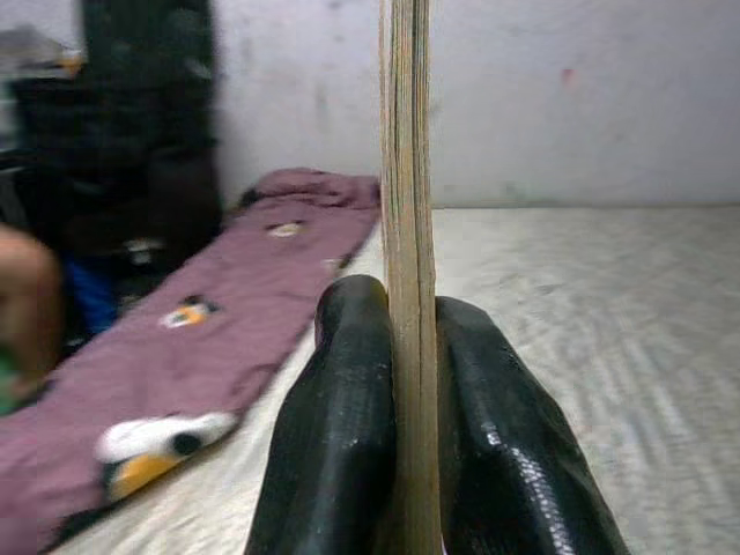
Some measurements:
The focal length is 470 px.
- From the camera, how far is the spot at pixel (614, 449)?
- 61.1 centimeters
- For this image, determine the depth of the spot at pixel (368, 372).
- 6.6 centimeters
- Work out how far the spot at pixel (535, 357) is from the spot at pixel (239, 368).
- 49.5 centimeters
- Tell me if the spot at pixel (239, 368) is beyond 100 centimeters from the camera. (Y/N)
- N
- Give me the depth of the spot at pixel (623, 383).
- 72.3 centimeters
